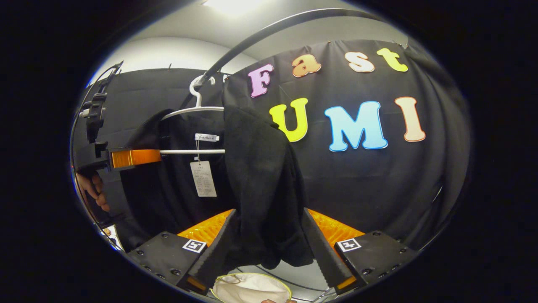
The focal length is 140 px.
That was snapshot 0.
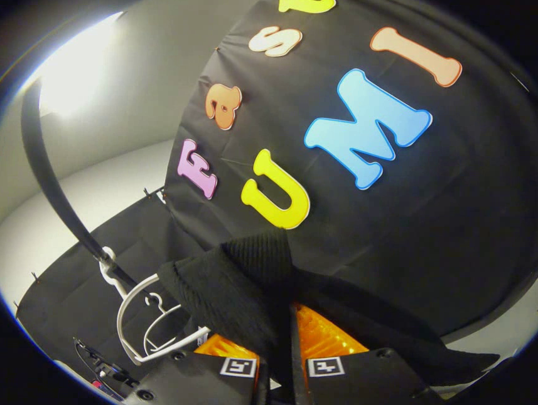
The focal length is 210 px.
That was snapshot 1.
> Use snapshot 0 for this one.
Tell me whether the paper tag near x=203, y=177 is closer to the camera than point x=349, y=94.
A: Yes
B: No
A
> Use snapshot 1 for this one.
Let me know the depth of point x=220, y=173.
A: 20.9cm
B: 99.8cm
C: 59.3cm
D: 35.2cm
B
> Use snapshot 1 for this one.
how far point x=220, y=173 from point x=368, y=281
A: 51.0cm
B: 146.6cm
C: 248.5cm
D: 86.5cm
D
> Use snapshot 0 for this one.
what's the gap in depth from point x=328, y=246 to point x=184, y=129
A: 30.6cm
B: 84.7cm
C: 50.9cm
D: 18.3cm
D
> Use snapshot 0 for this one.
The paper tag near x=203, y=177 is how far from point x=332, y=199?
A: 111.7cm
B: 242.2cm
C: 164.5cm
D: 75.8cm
D
